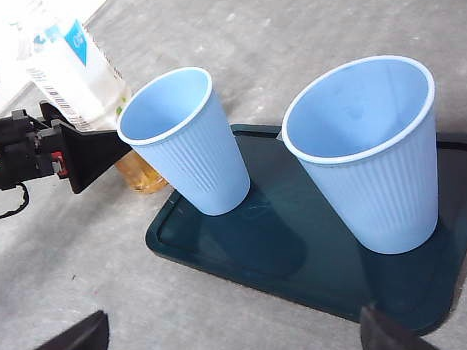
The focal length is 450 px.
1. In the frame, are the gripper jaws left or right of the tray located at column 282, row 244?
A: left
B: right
A: left
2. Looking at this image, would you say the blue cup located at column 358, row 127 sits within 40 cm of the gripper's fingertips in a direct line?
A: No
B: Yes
B: Yes
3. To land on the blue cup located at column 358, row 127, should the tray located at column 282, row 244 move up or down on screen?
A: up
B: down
A: up
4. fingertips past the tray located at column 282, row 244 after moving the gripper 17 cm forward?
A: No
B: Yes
A: No
